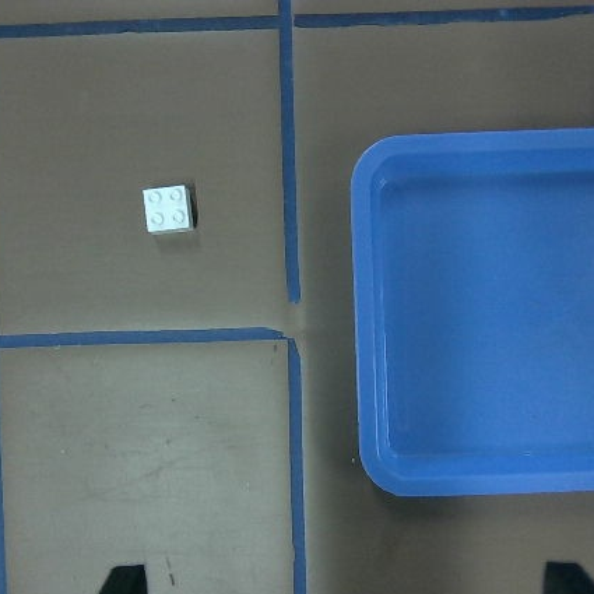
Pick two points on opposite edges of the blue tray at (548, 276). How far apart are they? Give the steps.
Physical size ~ 26.0 cm
Edges: (545, 132), (558, 489)
Apparent size = sqrt((558 - 545)**2 + (489 - 132)**2) = 357 px
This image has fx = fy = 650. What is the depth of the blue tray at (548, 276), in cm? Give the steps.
Distance from the camera = focal length * physical size / apparent size = 650 * 26.0 / 357 = 47.3 cm
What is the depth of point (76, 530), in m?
0.517
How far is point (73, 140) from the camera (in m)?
0.504
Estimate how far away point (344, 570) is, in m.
0.516
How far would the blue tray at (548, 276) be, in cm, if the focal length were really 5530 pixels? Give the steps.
Distance from the camera = focal length * physical size / apparent size = 5530 * 26.0 / 357 = 402.7 cm
